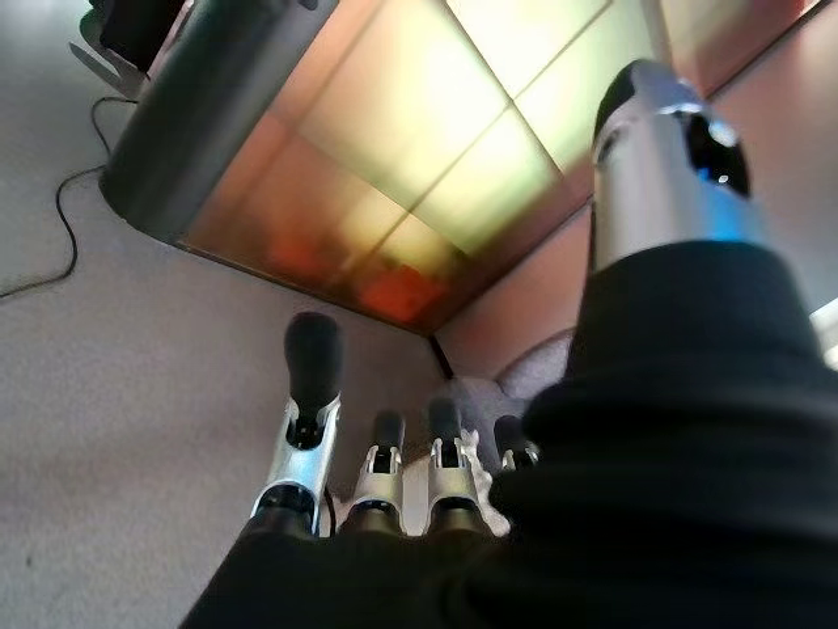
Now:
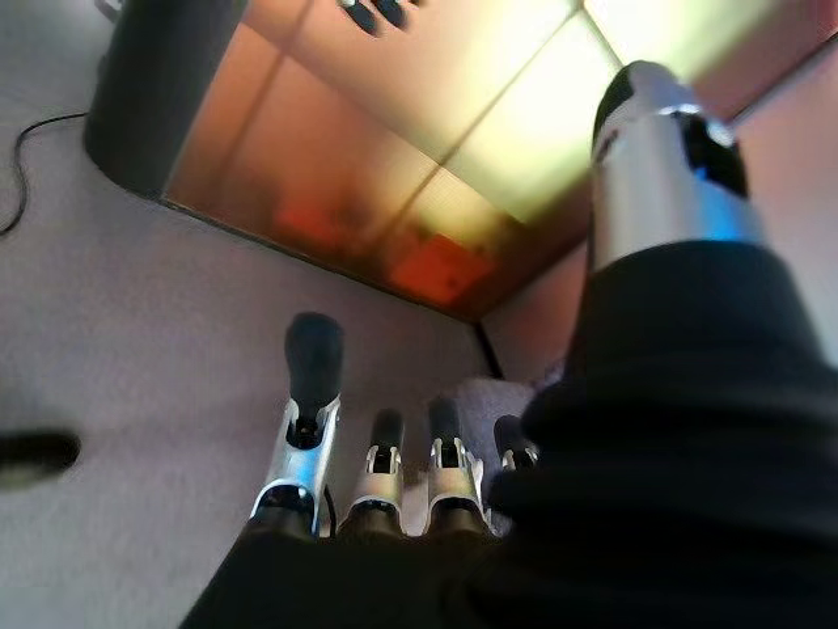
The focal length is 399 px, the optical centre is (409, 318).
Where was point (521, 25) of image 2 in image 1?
[472, 118]
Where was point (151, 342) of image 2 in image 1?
[194, 366]
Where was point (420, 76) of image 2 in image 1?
[398, 150]
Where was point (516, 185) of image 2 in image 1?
[465, 227]
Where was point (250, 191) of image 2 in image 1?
[252, 233]
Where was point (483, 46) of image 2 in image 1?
[445, 131]
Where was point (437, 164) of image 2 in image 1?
[406, 211]
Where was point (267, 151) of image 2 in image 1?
[271, 202]
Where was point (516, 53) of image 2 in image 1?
[468, 136]
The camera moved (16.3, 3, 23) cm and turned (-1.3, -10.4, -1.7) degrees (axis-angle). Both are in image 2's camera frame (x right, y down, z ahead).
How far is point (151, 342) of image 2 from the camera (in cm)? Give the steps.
Match in image 1: (194, 366)
Lens distortion: small
Corrected for the turn = (194, 366) rotated by (1.3, 10.4, 1.7) degrees = (279, 349)
Parallax in x = 279 - 151 = 128 px
Pixels from centre = 279 - 409 = -130 px
Depth = (focal length × move right - pixels from centre × move ahead) / parallax = (399 × 16.3 - (-130) × 23) / 128 = (6503.7 - (-2990)) / 128 = 9493.7 / 128 = 74.2 cm
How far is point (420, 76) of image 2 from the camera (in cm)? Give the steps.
Match in image 1: (398, 150)
Lens distortion: small
Corrected for the turn = (398, 150) rotated by (1.3, 10.4, 1.7) degrees = (476, 138)
Parallax in y = 138 - 76 = 62 px
Pixels from centre = 138 - 318 = -180 px
Depth = (focal length × move down - pixels from centre × move ahead) / parallax = (399 × 3 - (-180) × 23) / 62 = (1197 - (-4140)) / 62 = 5337 / 62 = 86.1 cm
